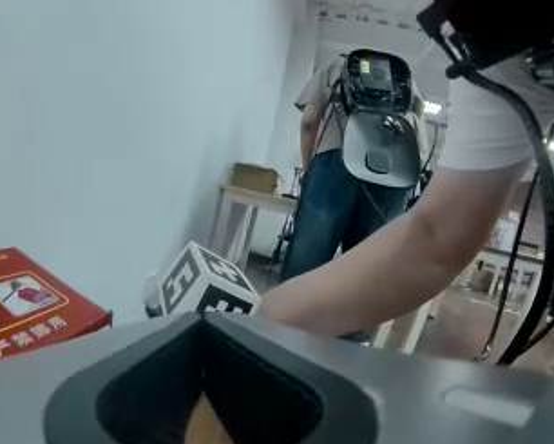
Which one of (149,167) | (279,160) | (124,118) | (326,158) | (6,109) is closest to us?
(6,109)

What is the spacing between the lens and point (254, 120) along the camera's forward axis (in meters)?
1.43

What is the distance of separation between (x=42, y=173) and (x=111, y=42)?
251 mm

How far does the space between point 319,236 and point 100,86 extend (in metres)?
0.68

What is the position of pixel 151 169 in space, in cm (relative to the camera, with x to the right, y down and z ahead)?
(-29.4, -12.2, 58.7)

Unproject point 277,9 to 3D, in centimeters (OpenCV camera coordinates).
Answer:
(6.0, -120.2, 131.0)

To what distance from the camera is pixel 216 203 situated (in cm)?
115.3

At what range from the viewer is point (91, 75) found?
12.89 inches

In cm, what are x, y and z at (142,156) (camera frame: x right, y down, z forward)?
(-29.3, -14.1, 53.7)

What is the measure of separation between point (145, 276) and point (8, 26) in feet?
2.17

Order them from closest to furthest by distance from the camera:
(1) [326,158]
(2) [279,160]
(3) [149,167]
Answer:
(3) [149,167] < (1) [326,158] < (2) [279,160]

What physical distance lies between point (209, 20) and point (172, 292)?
77.0cm

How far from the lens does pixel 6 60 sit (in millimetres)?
186

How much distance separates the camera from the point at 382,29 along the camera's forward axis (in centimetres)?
237.7

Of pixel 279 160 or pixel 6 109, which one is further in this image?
pixel 279 160

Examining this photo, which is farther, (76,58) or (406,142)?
(406,142)

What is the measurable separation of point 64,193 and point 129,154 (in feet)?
0.57

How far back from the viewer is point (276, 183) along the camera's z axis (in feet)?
4.16

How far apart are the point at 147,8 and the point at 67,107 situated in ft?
0.90

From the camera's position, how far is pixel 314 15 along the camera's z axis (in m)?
2.20

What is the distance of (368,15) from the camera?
90.61 inches

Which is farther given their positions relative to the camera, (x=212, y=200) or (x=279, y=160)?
(x=279, y=160)

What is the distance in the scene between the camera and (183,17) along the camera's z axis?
1.703 feet
